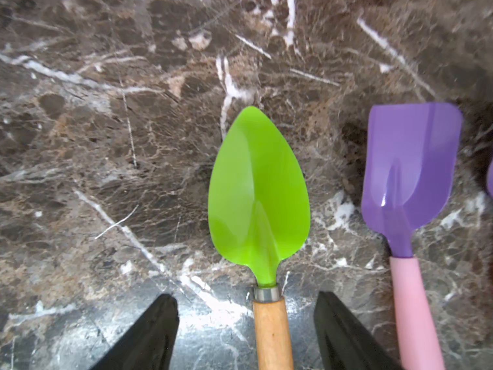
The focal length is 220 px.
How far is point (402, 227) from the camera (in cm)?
16.1
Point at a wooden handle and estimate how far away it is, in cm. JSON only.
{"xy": [270, 312], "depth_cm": 14.0}
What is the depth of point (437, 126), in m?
0.149
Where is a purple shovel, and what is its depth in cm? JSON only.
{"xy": [413, 132], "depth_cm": 14.8}
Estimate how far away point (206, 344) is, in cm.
15.7
